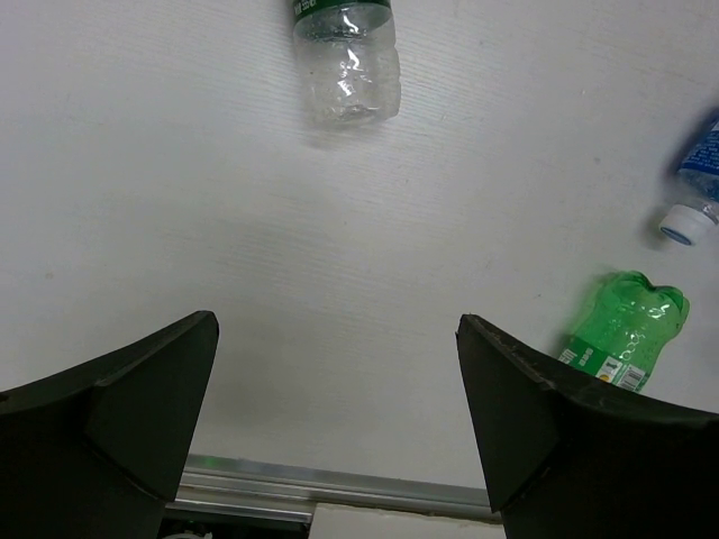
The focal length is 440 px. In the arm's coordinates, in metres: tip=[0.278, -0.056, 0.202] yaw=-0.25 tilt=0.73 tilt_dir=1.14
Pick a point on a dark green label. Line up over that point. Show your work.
Dark green label: pixel (580, 354)
Going straight down, the gripper lands at: (306, 254)
Error right in the picture ≈ 0.209 m
Error up in the picture ≈ -0.078 m
Picture right, in the arm's axes = (cos(yaw), sin(yaw)) = (cos(-0.25), sin(-0.25)) = (0.969, -0.247)
Picture up, in the arm's axes = (-sin(yaw), cos(yaw)) = (0.247, 0.969)
Move = error right * picture right + error up * picture up = 0.209 * (0.969, -0.247) + (-0.078) * (0.247, 0.969) = (0.183, -0.127) m
Goal = tip + move = (0.278, -0.056) + (0.183, -0.127) = (0.461, -0.183) m
Length of the move = sqrt(0.183^2 + (-0.127)^2) = 0.223 m
Lined up already (within 0.02 m)? 0.223 >= 0.02, so no
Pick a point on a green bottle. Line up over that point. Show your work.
Green bottle: pixel (635, 317)
Going straight down, the gripper lands at: (306, 254)
Error right in the picture ≈ 0.241 m
Error up in the picture ≈ -0.046 m
Picture right, in the arm's axes = (cos(yaw), sin(yaw)) = (cos(-0.25), sin(-0.25)) = (0.969, -0.247)
Picture up, in the arm's axes = (-sin(yaw), cos(yaw)) = (0.247, 0.969)
Move = error right * picture right + error up * picture up = 0.241 * (0.969, -0.247) + (-0.046) * (0.247, 0.969) = (0.222, -0.104) m
Goal = tip + move = (0.278, -0.056) + (0.222, -0.104) = (0.500, -0.160) m
Length of the move = sqrt(0.222^2 + (-0.104)^2) = 0.245 m
Lined up already (within 0.02 m)? 0.245 >= 0.02, so no
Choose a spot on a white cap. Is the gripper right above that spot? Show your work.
White cap: pixel (685, 224)
Going straight down, the gripper lands at: (306, 254)
Error right in the picture ≈ 0.288 m
Error up in the picture ≈ 0.023 m
Picture right, in the arm's axes = (cos(yaw), sin(yaw)) = (cos(-0.25), sin(-0.25)) = (0.969, -0.247)
Picture up, in the arm's axes = (-sin(yaw), cos(yaw)) = (0.247, 0.969)
Move = error right * picture right + error up * picture up = 0.288 * (0.969, -0.247) + 0.023 * (0.247, 0.969) = (0.285, -0.049) m
Goal = tip + move = (0.278, -0.056) + (0.285, -0.049) = (0.563, -0.105) m
Length of the move = sqrt(0.285^2 + (-0.049)^2) = 0.289 m
Lined up (within 0.02 m)? 0.289 >= 0.02, so no
